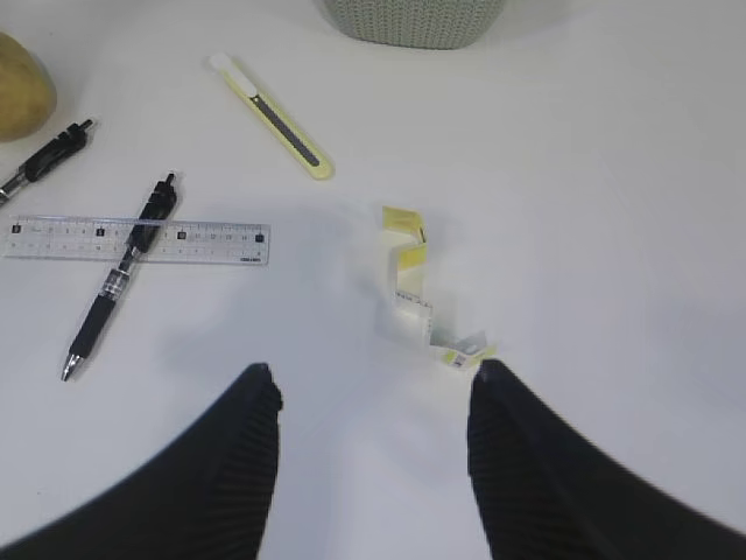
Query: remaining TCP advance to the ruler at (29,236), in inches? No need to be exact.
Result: 10 in
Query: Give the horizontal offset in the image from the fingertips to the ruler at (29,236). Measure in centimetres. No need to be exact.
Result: Left 21 cm
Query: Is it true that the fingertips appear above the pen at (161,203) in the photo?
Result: No
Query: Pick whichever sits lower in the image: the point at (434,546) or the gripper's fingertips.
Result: The point at (434,546)
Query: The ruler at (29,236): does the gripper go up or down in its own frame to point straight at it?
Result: Down
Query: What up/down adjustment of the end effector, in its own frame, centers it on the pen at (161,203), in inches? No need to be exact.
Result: Down 2 in
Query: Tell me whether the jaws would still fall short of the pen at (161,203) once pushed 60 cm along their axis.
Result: No
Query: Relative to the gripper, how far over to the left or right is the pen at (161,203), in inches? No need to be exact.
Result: Left 5 in
